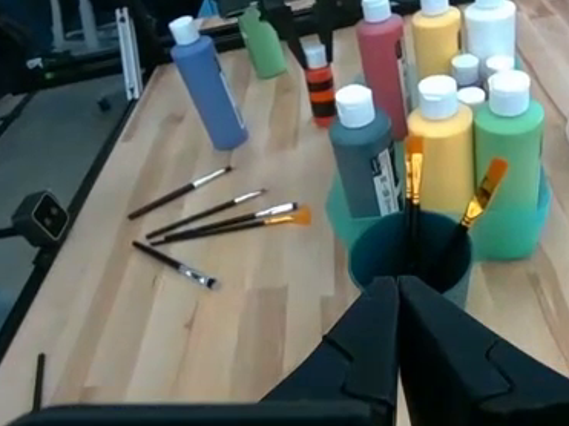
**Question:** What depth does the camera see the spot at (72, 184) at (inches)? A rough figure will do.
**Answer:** About 95 inches.

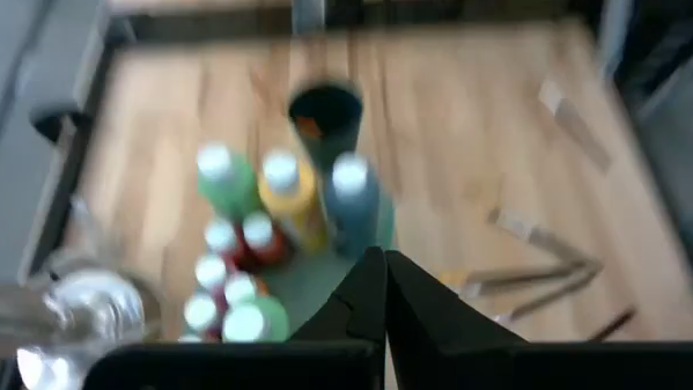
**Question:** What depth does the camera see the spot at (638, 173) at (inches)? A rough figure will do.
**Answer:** About 18 inches.

